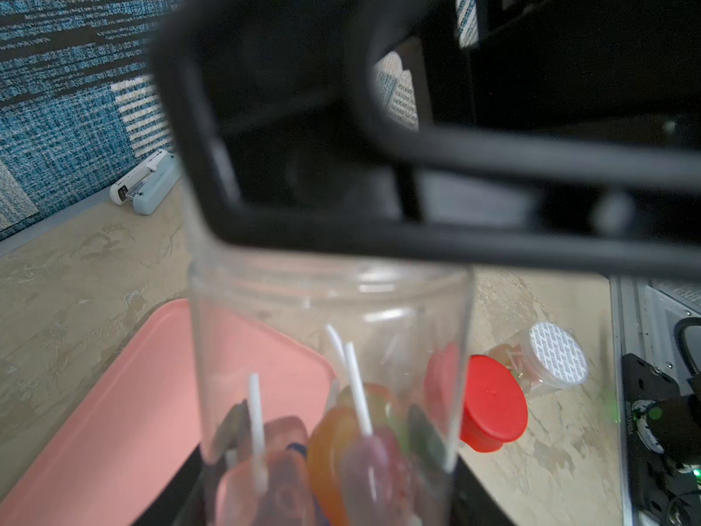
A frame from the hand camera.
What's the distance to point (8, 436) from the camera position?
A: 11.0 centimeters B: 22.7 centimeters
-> B
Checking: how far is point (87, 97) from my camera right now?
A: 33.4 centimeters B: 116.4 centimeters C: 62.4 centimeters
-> A
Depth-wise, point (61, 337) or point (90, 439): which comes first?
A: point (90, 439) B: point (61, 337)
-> A
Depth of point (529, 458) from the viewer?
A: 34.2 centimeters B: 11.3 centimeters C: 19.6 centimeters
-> A
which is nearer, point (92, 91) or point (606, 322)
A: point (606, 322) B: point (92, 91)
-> B
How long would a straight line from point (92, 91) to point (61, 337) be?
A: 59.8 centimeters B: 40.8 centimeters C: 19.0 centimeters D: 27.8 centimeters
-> D
